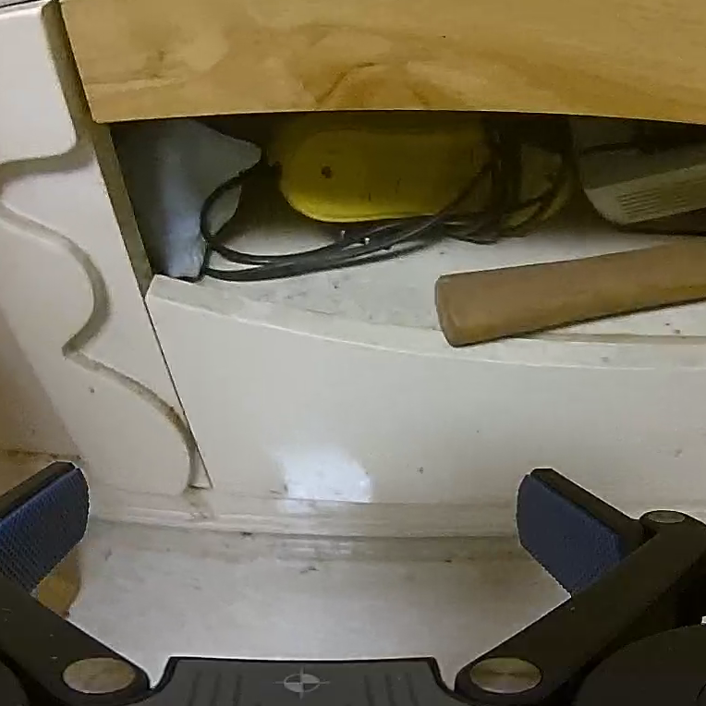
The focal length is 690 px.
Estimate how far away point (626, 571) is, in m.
0.078
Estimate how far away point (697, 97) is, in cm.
18.9
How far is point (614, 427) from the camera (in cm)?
30.8
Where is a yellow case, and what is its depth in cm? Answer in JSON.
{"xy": [348, 167], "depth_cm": 31.2}
